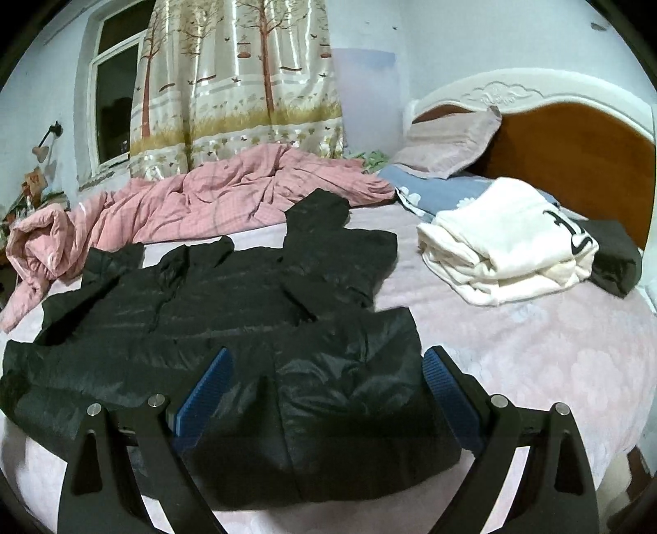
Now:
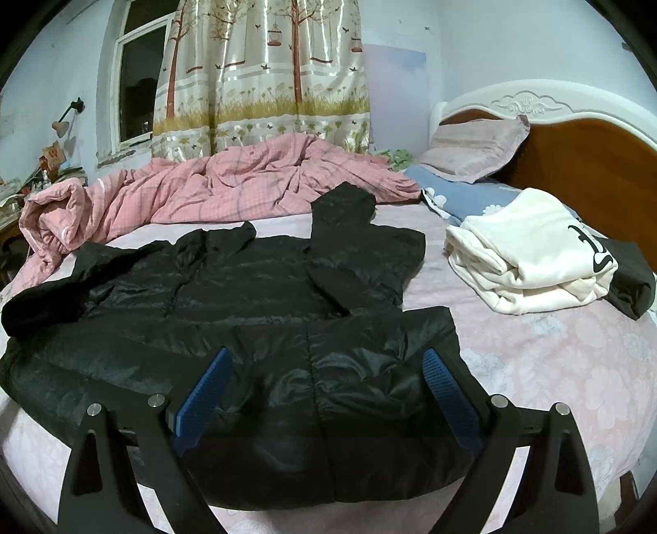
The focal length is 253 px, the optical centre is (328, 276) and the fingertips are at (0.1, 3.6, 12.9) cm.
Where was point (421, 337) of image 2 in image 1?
[382, 338]
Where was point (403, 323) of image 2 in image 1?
[363, 326]
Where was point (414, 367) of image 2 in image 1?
[374, 368]
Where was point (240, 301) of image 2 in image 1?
[216, 314]
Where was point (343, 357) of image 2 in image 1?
[305, 363]
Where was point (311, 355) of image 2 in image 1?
[275, 362]
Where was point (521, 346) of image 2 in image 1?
[498, 336]
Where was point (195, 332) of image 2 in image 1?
[173, 346]
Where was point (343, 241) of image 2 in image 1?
[313, 247]
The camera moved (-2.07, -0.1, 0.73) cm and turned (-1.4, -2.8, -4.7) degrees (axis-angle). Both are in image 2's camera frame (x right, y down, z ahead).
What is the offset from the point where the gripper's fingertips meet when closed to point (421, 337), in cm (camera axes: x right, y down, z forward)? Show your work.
In image 1: (382, 338)
Lens distortion: too large to triangulate
Estimated depth: about 15.7 cm
Right of the camera: about 6.3 cm
Down from the camera: about 4.0 cm
Offset = (right, down, depth) - fingertips = (6.3, 4.0, 15.7) - (0.1, 3.6, 12.9) = (6.2, 0.4, 2.8) cm
Is that point where the fingertips would close? no
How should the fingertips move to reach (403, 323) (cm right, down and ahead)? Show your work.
In image 1: (363, 326)
Lens distortion: too large to triangulate
Estimated depth: about 16.7 cm
Right of the camera: about 5.2 cm
Down from the camera: about 3.2 cm
Offset = (right, down, depth) - fingertips = (5.2, 3.2, 16.7) - (0.1, 3.6, 12.9) = (5.1, -0.4, 3.8) cm
Is that point where the fingertips would close? no
